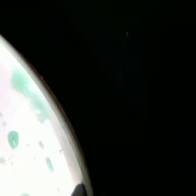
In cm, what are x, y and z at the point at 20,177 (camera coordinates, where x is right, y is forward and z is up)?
(-3.6, 11.1, -3.7)

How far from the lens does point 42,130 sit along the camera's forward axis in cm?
10.6

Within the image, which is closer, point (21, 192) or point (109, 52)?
point (109, 52)

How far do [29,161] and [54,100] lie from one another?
0.031 meters

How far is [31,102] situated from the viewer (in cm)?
10.6

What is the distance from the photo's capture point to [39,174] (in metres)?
0.108

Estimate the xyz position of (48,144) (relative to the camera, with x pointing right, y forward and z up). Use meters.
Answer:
(-0.022, 0.106, -0.020)

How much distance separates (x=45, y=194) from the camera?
10.7 centimetres

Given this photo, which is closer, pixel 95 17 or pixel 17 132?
pixel 95 17

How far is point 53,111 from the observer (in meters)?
0.103

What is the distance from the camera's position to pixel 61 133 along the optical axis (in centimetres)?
10.4

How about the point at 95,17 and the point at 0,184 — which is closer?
the point at 95,17

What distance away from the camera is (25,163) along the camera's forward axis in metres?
0.110

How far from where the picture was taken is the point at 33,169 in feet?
0.358

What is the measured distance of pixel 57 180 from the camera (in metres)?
0.105

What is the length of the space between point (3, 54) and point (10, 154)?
0.045 meters

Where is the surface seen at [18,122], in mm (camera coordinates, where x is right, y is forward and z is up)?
(-35, 109, -11)

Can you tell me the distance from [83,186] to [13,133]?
4.1 cm

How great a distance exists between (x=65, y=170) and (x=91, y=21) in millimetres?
60
